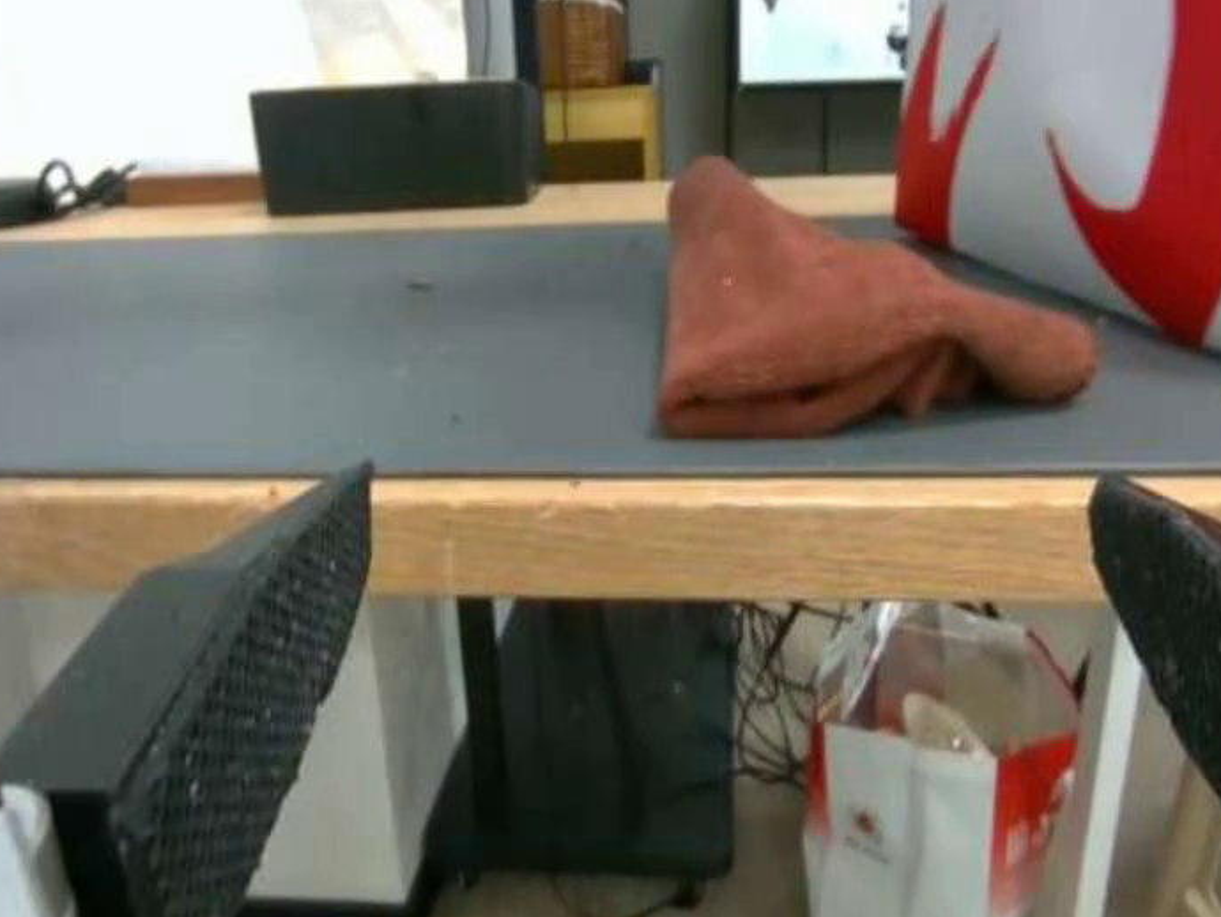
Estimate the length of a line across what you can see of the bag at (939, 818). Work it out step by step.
Real size ≈ 28.4 cm
Endpoints: (808, 783), (1044, 847)
Size in pixels = √((1044 − 808)² + (847 − 783)²) = 245 px
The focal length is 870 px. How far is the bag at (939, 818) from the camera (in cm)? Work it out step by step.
Distance from the camera = focal length × real size ÷ size in pixels = 870 × 28.4 ÷ 245 = 100.8 cm
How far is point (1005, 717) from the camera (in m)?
1.077
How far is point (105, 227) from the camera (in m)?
0.733
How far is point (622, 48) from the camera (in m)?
2.542
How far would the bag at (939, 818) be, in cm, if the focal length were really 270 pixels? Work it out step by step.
Distance from the camera = focal length × real size ÷ size in pixels = 270 × 28.4 ÷ 245 = 31.3 cm
